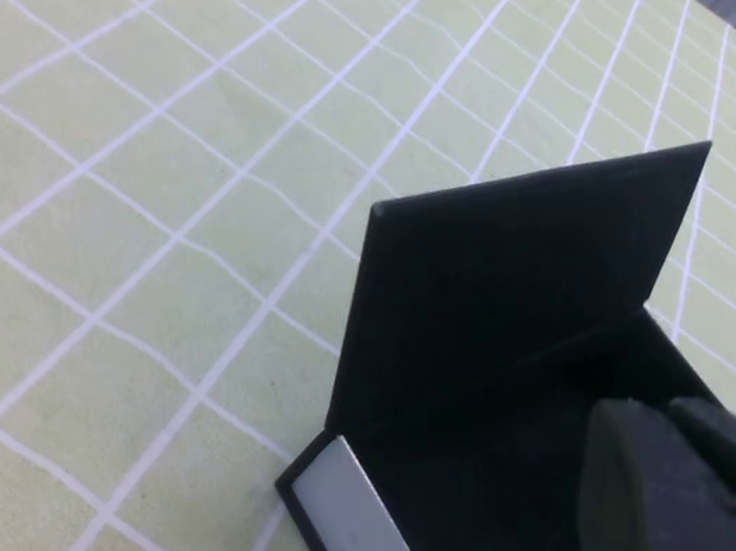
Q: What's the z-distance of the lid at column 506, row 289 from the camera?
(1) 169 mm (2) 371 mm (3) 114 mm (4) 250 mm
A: 4
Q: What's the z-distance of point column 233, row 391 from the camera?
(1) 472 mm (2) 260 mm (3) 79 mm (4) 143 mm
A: 2
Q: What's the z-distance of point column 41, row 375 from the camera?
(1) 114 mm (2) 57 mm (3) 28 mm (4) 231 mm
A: 4
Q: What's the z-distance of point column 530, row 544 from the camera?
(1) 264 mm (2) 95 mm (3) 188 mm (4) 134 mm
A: 1
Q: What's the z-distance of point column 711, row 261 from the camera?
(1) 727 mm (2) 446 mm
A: 2
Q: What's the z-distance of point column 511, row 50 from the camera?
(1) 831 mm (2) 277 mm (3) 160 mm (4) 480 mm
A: 4
